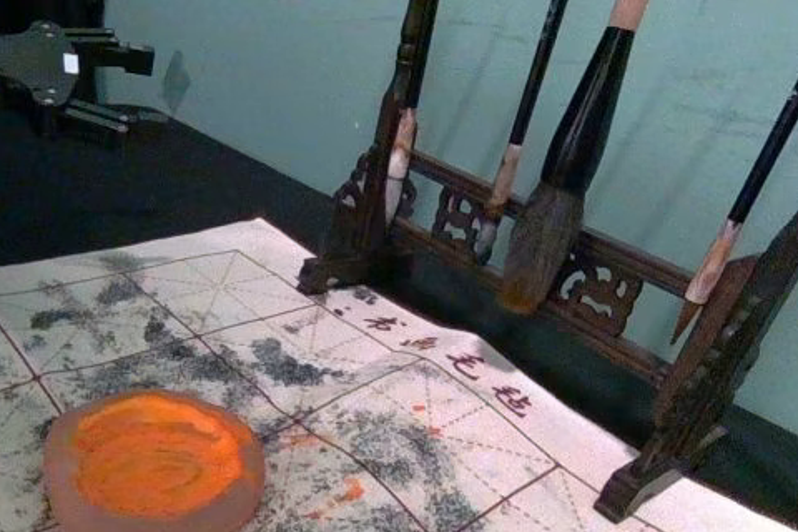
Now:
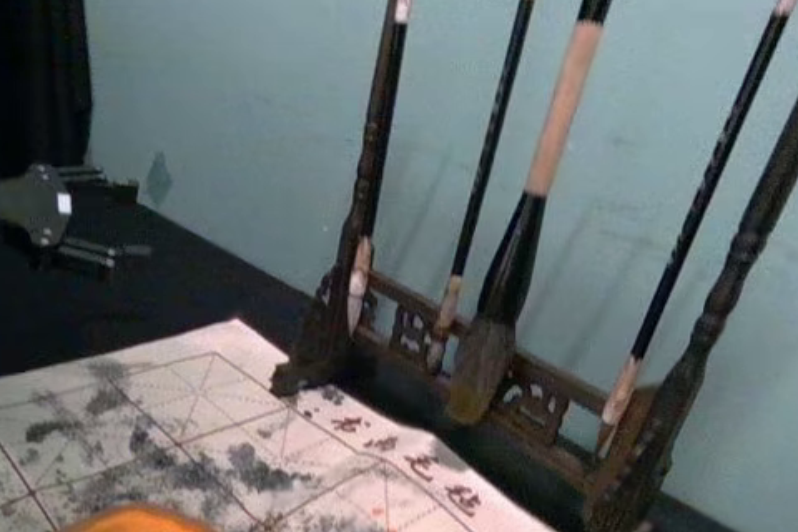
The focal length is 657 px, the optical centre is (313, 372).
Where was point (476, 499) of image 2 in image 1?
[526, 401]
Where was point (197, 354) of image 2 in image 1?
[217, 251]
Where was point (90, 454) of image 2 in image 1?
[101, 343]
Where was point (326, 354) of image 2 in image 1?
[359, 249]
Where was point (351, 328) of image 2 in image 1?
[389, 217]
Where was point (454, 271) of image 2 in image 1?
[512, 140]
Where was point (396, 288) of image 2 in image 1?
[442, 167]
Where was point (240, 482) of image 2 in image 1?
[265, 375]
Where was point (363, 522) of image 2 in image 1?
[403, 419]
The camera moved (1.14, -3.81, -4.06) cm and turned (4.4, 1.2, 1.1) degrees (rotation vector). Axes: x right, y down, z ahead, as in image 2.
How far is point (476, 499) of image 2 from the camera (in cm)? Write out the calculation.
Match in image 1: (526, 401)
Lens distortion: small
With the camera's turn undone = (526, 401) rotated by (-4.4, -1.2, -1.1) degrees = (513, 447)
Shift in y = 447 - 499 = -52 px
Pixels from centre = 447 - 372 = 75 px
Depth = (focal length × move down - pixels from centre × move ahead) / shift = (657 × (-3.81) - 75 × (-4.06)) / (-52) = (-2503.17 - (-304.5)) / (-52) = -2198.67 / (-52) = 42.3 cm
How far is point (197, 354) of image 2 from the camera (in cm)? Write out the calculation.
Match in image 1: (217, 251)
Lens distortion: small
With the camera's turn undone = (217, 251) rotated by (-4.4, -1.2, -1.1) degrees = (202, 304)
Shift in y = 304 - 354 = -50 px
Pixels from centre = 304 - 372 = -68 px
Depth = (focal length × move down - pixels from centre × move ahead) / shift = (657 × (-3.81) - (-68) × (-4.06)) / (-50) = (-2503.17 - 276.08) / (-50) = -2779.25 / (-50) = 55.6 cm
